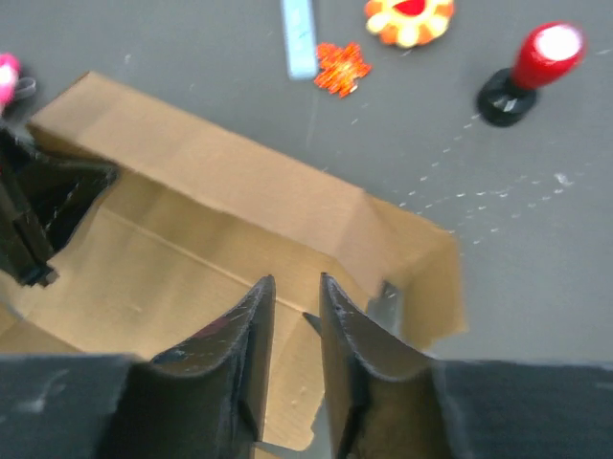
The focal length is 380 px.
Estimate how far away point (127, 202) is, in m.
0.281
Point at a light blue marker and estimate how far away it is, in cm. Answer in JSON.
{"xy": [299, 23], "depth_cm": 30.5}
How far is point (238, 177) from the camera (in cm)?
19.2
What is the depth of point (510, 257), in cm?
28.1
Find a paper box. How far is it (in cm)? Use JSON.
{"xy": [212, 195], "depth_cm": 18.5}
